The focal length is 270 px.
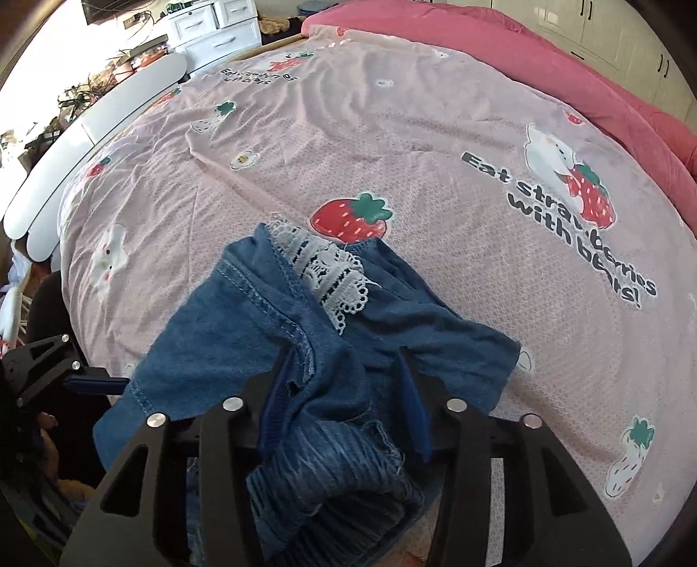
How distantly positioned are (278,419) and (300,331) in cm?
4.2

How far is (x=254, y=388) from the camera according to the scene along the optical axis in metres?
0.083

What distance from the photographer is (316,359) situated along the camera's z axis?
10.8 centimetres

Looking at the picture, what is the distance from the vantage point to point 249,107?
29.7cm

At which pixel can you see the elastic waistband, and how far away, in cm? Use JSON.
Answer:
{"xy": [336, 471], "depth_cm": 7.7}

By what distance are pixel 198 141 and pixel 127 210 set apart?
130 millimetres

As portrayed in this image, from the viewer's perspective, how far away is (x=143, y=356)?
151 millimetres

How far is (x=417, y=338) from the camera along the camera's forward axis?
121mm

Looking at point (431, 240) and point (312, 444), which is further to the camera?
point (431, 240)

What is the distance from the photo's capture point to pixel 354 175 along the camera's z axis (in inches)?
8.69

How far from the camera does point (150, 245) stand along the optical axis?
20.0 centimetres

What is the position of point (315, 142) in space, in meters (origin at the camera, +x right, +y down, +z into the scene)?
(-0.032, -0.150, 0.246)

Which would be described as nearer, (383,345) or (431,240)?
(383,345)

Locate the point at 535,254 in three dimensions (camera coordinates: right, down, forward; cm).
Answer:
(14.6, -2.6, 16.9)

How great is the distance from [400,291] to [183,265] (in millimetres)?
169

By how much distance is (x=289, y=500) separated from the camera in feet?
0.240

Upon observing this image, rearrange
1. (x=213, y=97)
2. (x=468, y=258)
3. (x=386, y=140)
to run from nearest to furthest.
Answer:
(x=468, y=258), (x=386, y=140), (x=213, y=97)

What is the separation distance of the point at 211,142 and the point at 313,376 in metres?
0.319
